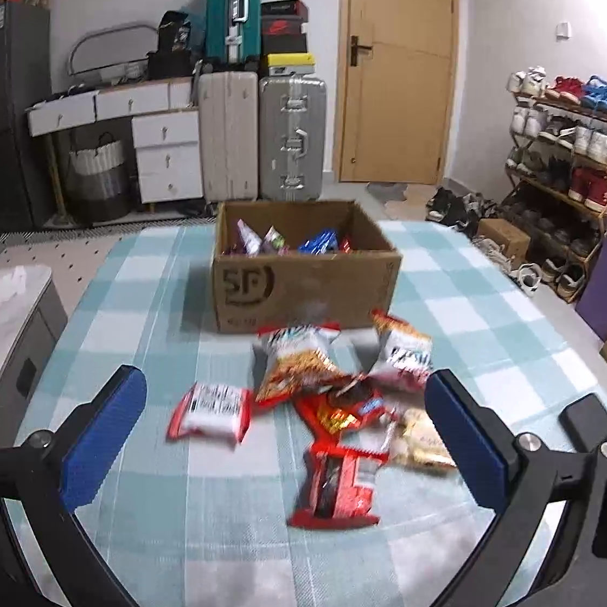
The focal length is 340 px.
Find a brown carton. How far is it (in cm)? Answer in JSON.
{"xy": [506, 234], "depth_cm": 131.9}
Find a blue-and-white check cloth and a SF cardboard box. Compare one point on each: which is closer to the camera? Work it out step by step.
Blue-and-white check cloth: pixel (186, 521), depth ≈ 20.2 cm
SF cardboard box: pixel (292, 288), depth ≈ 35.7 cm
Depths: 20.2 < 35.7
Answer: blue-and-white check cloth
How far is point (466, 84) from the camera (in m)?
1.911
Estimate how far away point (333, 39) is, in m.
1.736
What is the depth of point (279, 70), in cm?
152.0
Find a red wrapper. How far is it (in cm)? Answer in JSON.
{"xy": [337, 493], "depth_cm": 21.2}
